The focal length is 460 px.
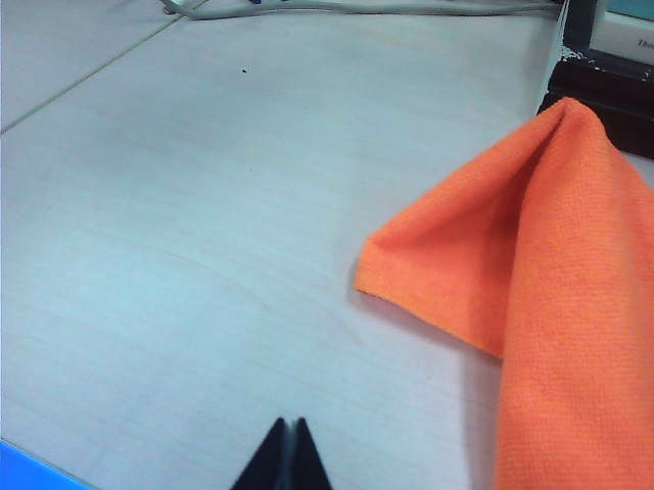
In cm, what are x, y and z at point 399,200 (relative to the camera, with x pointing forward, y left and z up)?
(28.5, -4.1, 2.6)

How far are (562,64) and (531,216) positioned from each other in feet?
0.577

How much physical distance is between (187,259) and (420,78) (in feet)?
0.824

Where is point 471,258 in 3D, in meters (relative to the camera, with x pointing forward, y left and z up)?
(0.244, -0.073, -0.008)

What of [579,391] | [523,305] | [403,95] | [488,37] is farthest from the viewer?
[488,37]

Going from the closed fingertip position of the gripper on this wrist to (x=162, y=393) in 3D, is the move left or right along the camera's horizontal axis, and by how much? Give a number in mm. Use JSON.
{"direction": "left", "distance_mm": 62}

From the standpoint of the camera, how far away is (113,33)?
1.324 feet

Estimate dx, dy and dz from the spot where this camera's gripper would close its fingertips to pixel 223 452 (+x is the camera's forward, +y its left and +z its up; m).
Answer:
(0.086, 0.034, -0.044)

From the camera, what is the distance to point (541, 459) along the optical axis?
16.2 cm

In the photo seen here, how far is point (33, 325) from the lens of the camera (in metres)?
0.213

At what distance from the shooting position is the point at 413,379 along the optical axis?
207 millimetres

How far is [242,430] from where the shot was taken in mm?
188

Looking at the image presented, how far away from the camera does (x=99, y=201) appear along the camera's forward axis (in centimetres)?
26.8

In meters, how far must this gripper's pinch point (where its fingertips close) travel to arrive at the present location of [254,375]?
0.113

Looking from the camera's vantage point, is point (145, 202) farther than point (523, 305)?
Yes

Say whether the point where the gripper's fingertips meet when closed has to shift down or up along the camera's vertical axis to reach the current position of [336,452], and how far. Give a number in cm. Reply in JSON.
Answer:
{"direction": "down", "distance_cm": 4.6}

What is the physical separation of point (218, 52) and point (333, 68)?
0.098m

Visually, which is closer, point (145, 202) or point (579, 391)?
point (579, 391)

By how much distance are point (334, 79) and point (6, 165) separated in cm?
23.6

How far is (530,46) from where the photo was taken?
1.425 feet

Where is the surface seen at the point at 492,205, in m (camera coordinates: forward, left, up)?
(0.231, -0.079, 0.019)

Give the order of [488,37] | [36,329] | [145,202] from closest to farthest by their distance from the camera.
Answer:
[36,329] → [145,202] → [488,37]

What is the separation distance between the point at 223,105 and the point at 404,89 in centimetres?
14.2

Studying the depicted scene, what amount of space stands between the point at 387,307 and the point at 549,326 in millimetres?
77

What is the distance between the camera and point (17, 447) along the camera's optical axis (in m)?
0.177

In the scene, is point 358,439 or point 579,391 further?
point 358,439

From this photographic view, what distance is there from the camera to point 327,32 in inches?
16.97
